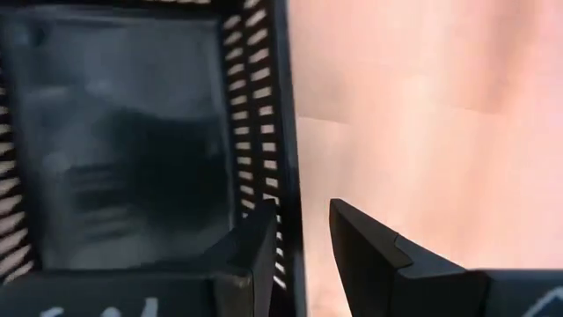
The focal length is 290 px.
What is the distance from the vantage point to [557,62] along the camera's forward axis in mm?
163

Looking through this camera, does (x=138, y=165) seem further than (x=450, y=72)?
No

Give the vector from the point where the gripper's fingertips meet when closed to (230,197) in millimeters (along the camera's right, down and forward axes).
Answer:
(-35, 0, 35)

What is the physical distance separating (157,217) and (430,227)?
15.0 cm

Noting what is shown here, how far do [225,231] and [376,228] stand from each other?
8.7cm

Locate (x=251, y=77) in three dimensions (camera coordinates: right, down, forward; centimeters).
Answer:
(-1.2, -3.5, 12.2)

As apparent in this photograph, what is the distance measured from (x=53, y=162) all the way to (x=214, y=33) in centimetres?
9.3

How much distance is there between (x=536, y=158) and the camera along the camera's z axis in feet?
0.56

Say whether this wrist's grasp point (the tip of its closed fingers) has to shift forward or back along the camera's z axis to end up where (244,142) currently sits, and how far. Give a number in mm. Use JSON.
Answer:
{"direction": "forward", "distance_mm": 23}

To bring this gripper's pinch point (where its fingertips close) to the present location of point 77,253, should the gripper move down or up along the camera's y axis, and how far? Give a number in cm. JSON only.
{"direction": "down", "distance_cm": 2.5}

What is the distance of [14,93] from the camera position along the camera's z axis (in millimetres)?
121

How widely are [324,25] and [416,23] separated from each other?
1.98 inches

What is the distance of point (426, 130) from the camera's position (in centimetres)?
15.7

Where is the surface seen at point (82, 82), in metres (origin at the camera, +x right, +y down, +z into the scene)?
(-0.087, -0.034, 0.126)

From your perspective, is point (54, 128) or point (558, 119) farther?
point (558, 119)

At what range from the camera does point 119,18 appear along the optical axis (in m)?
0.13

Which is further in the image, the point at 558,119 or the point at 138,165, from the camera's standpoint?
the point at 558,119

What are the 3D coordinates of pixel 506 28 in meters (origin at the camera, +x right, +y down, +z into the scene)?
(0.126, -0.073, 0.156)

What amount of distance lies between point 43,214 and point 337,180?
14.1cm

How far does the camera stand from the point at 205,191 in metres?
0.14

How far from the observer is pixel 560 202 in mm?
175

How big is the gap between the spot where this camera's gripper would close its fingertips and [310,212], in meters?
0.05

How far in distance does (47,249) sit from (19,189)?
30 millimetres

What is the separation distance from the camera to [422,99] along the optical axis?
15.5 centimetres

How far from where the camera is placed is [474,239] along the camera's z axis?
170 millimetres
